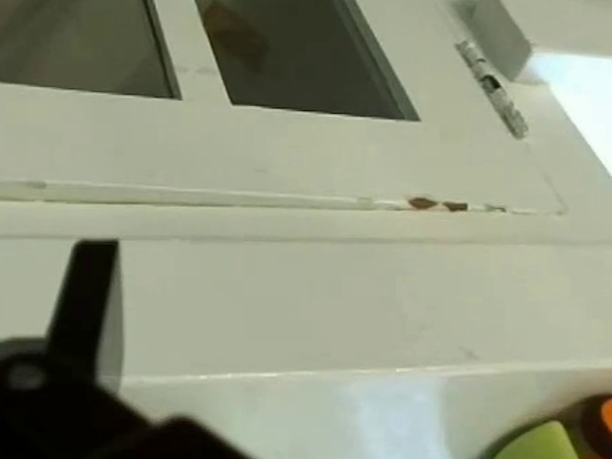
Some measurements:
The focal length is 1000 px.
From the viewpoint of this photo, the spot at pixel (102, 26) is 507 millimetres away.
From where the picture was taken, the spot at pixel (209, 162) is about 434 millimetres away.
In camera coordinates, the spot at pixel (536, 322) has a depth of 397 millimetres.
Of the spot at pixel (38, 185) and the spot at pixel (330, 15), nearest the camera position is the spot at pixel (38, 185).
